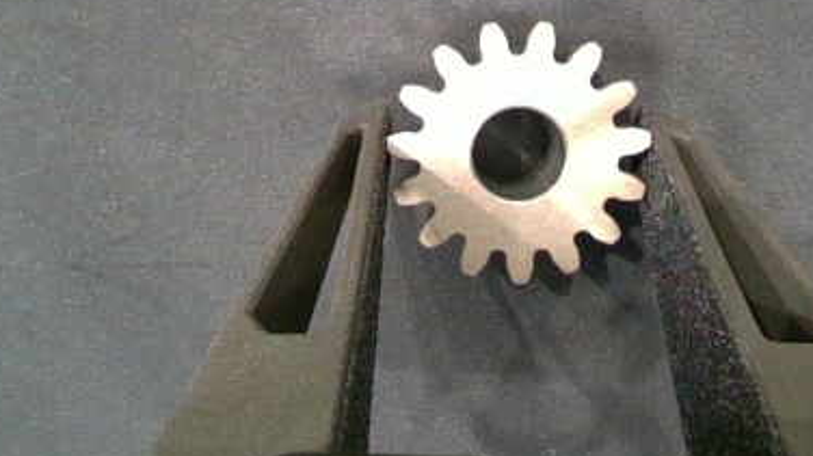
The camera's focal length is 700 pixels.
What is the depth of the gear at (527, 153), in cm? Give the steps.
Physical span ≈ 3.9 cm
Opposite edges: (403, 158), (647, 149)
Apparent span = sqrt((647 - 403)^2 + (158 - 149)^2) = 244 px
Distance from the camera = focal length * physical span / apparent span = 700 * 3.9 / 244 = 11.2 cm
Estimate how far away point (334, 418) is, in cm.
6.8
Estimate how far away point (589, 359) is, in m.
0.142
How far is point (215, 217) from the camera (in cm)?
13.8
